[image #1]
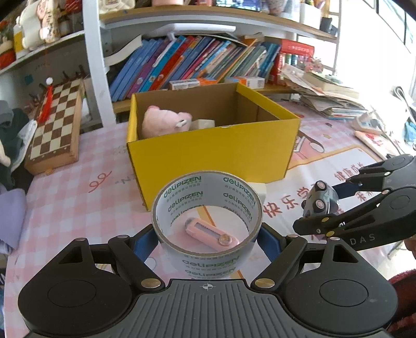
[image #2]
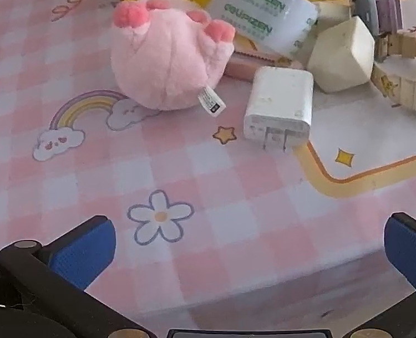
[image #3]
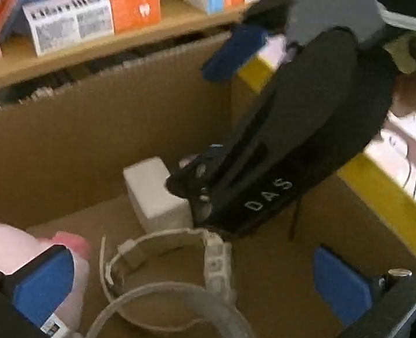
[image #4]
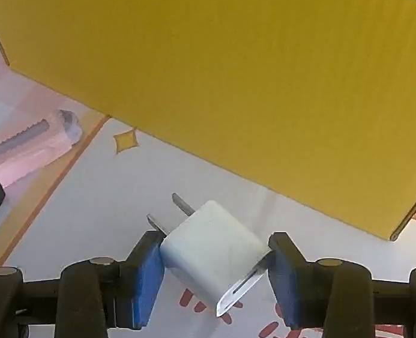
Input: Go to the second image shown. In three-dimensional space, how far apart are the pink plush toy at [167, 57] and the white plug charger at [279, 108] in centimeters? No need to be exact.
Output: 8 cm
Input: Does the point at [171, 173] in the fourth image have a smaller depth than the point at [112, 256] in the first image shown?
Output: no
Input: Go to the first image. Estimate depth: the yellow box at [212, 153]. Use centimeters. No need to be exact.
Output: 24 cm
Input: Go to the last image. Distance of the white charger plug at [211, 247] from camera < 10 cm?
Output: no
